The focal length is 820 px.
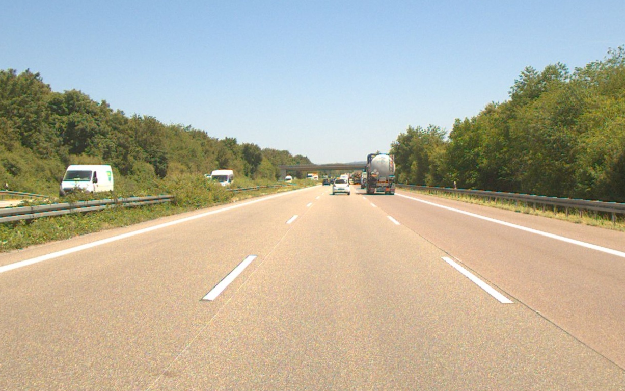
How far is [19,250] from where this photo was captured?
1809 cm

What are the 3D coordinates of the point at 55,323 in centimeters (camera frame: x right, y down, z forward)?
(-267, 127, 876)

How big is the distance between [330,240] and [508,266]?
6530 millimetres

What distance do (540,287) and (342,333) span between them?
452cm

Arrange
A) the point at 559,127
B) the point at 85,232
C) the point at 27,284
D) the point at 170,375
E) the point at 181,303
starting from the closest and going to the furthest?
the point at 170,375
the point at 181,303
the point at 27,284
the point at 85,232
the point at 559,127

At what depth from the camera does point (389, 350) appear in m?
7.28

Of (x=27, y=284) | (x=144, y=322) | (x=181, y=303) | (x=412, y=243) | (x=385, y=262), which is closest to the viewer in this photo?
(x=144, y=322)

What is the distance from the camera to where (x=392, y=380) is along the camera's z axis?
20.7 ft

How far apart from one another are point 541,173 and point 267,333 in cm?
5439

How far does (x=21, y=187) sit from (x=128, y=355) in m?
73.8

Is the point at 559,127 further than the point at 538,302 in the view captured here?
Yes

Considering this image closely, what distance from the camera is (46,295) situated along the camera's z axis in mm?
10881

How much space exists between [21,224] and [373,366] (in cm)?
1642

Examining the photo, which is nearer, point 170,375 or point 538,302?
point 170,375

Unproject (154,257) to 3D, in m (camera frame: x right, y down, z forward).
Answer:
(-2.99, 1.13, 15.84)

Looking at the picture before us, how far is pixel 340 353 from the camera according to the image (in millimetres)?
7280

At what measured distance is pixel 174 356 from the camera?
713 cm

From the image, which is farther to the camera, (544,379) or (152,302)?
(152,302)

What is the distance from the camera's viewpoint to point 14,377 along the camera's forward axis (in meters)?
6.49

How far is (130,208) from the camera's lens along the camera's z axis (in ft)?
106

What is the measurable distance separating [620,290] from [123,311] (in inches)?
261

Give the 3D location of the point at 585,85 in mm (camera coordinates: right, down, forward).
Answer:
(19551, -7502, 57829)

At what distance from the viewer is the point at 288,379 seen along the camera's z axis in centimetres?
636
